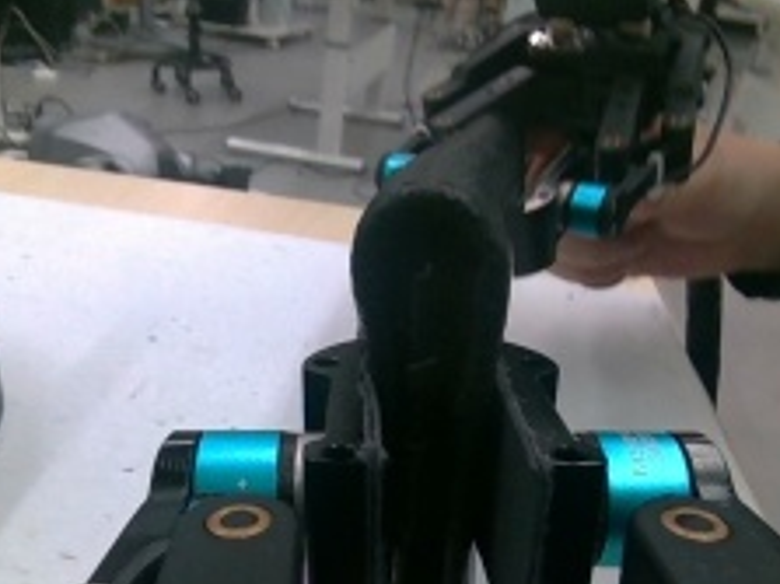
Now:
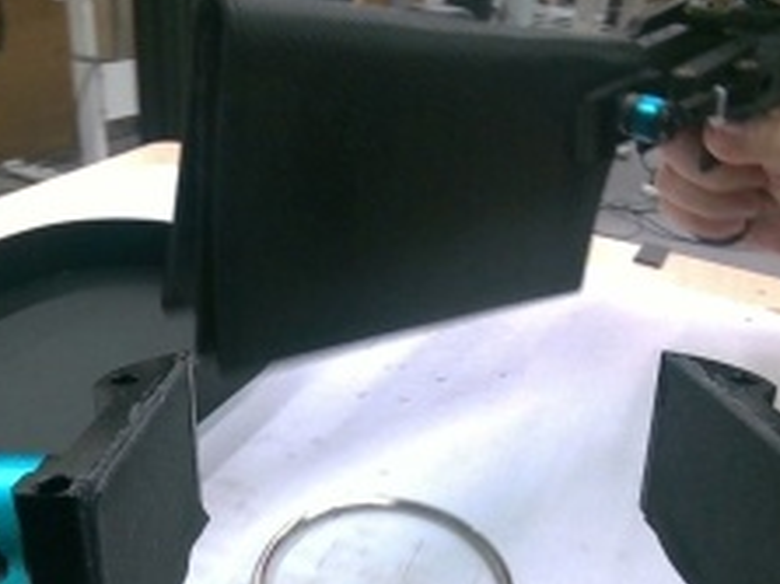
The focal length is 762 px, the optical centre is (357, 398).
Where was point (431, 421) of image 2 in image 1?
hidden
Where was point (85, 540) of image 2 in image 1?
on the gripper
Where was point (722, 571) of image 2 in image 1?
on the gripper
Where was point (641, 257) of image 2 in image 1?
hidden
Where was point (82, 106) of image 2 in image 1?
out of view
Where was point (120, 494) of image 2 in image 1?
on the gripper
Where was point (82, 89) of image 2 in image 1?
out of view
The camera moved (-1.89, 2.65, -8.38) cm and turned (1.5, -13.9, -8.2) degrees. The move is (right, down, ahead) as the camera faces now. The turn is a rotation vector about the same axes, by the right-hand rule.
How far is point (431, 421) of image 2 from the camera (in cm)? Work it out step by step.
Match in image 1: hidden, so can't triangulate
Depth ≈ 34.1 cm
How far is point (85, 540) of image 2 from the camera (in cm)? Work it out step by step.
Match in image 1: it moves with the camera, so can't triangulate
Depth ≈ 7.3 cm
